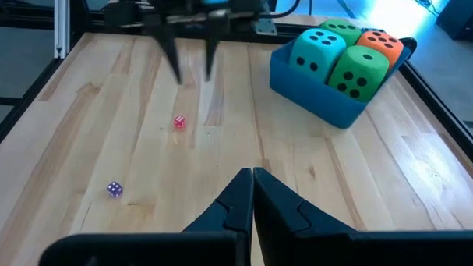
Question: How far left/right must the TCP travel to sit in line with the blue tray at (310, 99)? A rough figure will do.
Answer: Right by 12 cm

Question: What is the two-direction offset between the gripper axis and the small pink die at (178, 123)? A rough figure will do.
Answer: Left by 10 cm, down by 6 cm

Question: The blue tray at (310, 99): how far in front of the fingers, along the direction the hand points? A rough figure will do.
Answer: 34 cm

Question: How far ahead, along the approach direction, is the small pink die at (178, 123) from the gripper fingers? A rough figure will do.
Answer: 29 cm

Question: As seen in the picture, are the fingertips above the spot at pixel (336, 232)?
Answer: Yes

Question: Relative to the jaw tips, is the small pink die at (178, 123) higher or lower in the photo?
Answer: Higher

